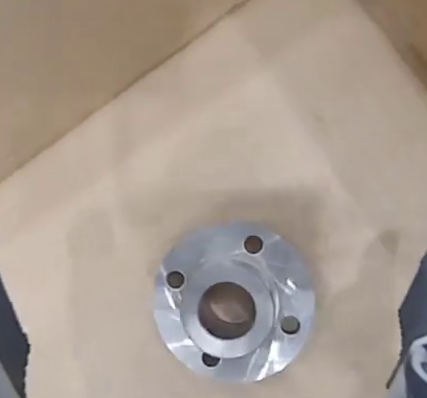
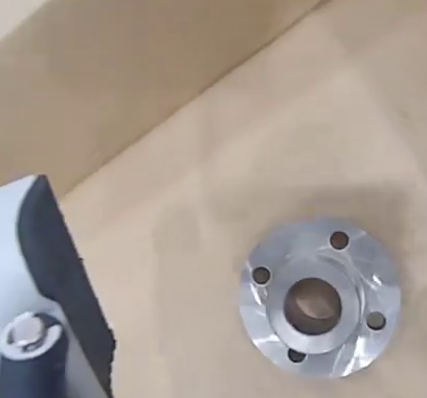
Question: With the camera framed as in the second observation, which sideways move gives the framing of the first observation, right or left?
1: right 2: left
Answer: 1

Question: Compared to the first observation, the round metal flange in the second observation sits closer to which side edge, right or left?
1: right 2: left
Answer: 1

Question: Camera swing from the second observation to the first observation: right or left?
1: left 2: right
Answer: 2

